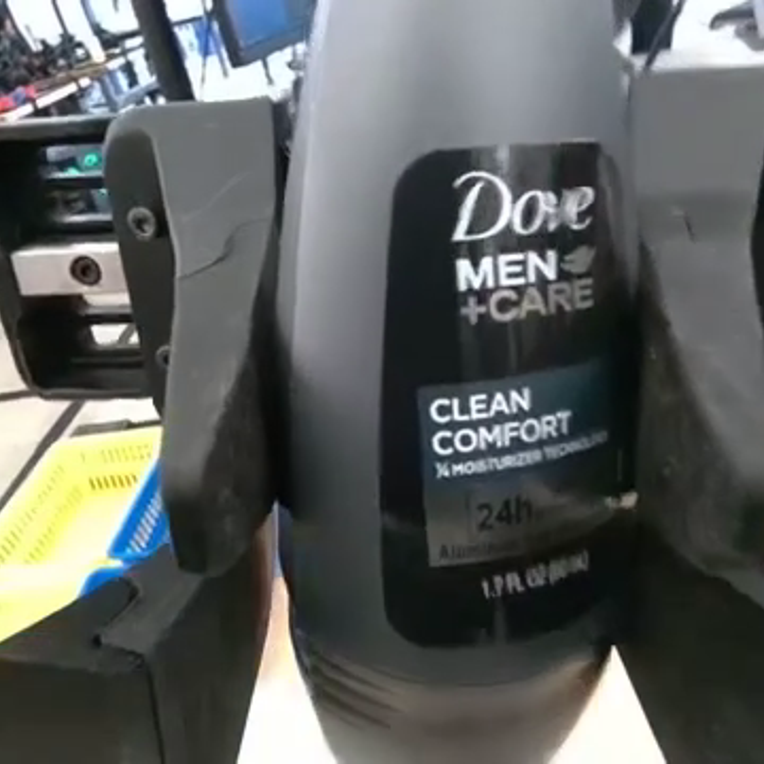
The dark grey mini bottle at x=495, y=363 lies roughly 4.4 cm from the fingertips.
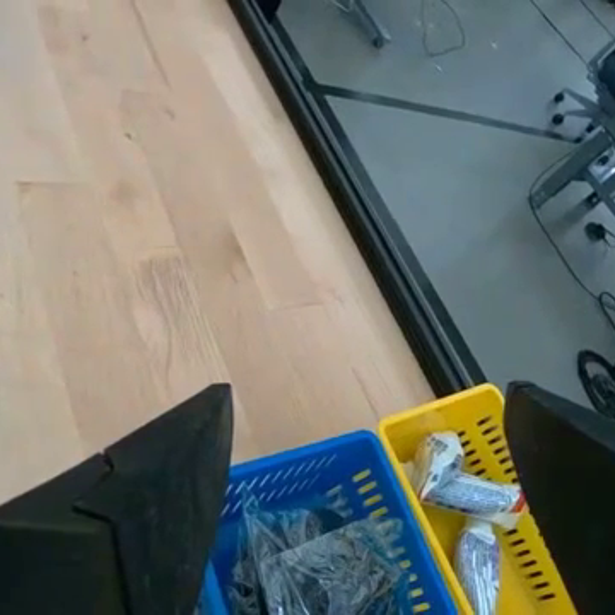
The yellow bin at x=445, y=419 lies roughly 25.5 cm from the fingertips.
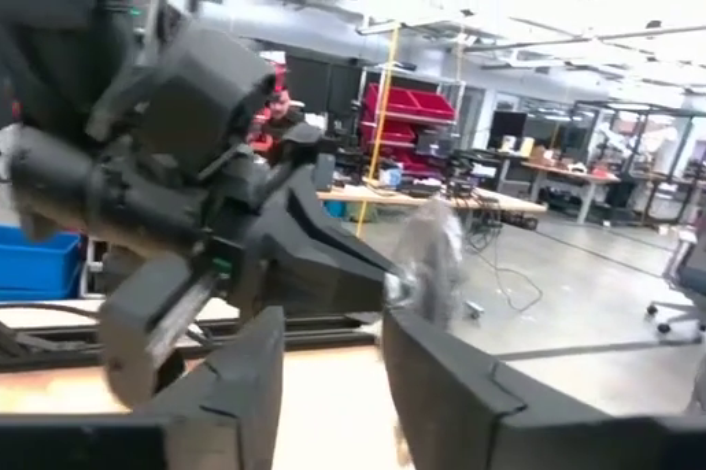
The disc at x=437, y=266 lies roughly 7.0 cm from the fingertips.
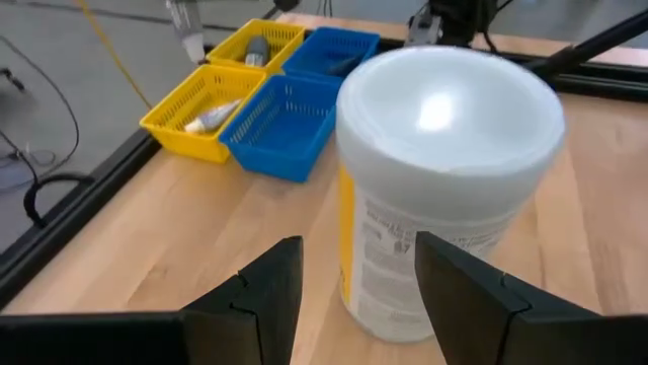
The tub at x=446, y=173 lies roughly 4.6 cm from the fingertips.
